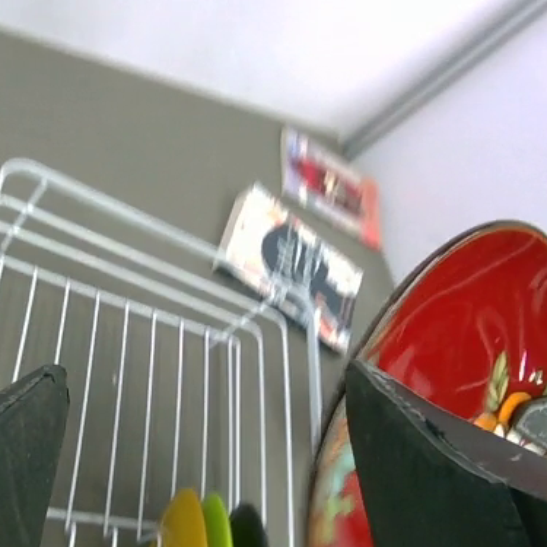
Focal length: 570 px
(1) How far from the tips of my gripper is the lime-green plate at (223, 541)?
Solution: About 24.9 cm
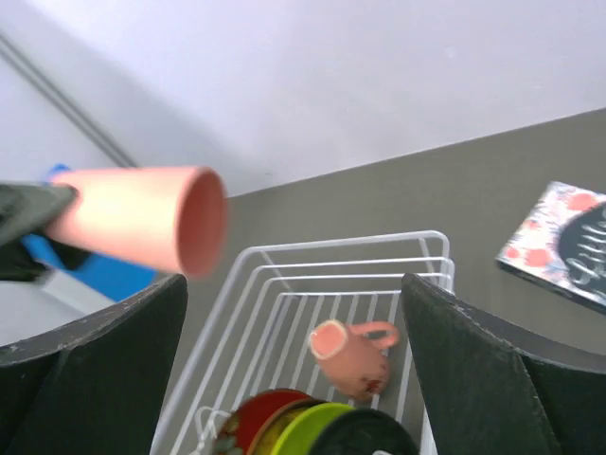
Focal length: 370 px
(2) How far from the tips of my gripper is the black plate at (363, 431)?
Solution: About 25.3 cm
